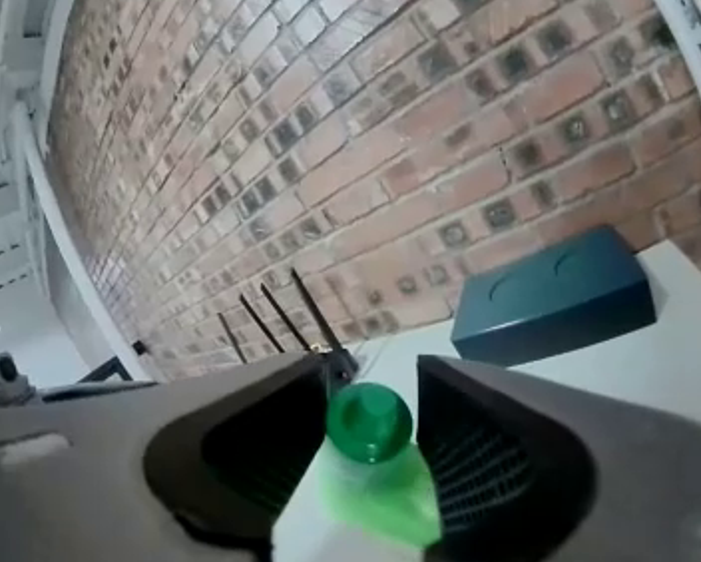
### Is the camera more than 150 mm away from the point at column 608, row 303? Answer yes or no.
yes

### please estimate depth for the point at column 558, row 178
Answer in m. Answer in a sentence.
The depth of the point at column 558, row 178 is 0.354 m.

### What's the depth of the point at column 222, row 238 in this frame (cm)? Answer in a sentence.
From the lens, the point at column 222, row 238 is about 75.7 cm away.

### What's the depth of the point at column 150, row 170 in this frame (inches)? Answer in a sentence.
The camera is separated from the point at column 150, row 170 by 31.1 in.

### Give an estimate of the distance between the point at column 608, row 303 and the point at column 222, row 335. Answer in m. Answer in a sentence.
In the real scene, the point at column 608, row 303 and the point at column 222, row 335 are separated by 1.032 m, point to point.

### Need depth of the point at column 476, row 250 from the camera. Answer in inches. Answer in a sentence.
The point at column 476, row 250 appears at a camera distance of 18.4 in.

